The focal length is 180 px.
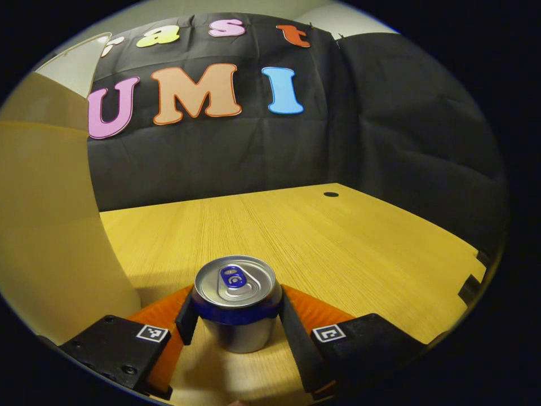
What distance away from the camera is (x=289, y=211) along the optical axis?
0.494m

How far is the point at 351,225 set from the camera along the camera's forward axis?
0.397m

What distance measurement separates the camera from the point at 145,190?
566mm

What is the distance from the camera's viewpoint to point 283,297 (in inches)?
4.73

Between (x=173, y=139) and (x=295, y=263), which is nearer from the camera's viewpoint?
(x=295, y=263)

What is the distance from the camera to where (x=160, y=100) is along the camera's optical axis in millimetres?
475

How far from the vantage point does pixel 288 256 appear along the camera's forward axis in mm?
292

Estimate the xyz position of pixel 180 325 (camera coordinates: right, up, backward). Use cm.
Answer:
(-4.8, -8.2, -7.0)

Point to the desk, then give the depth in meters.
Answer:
[329, 243], 0.329 meters

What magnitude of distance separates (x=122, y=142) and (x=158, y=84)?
30.8cm

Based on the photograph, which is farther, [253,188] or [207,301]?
[253,188]

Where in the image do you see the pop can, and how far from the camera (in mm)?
(235, 302), 92 mm

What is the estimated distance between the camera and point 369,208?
50.6 cm

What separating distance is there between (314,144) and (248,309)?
29.51 inches

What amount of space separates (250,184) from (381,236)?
512 mm

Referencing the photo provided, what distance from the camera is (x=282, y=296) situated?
4.82 inches

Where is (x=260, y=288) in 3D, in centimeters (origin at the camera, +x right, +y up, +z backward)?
(-0.4, -6.4, -10.5)

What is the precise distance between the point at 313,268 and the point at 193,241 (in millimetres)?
240

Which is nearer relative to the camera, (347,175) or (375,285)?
(375,285)
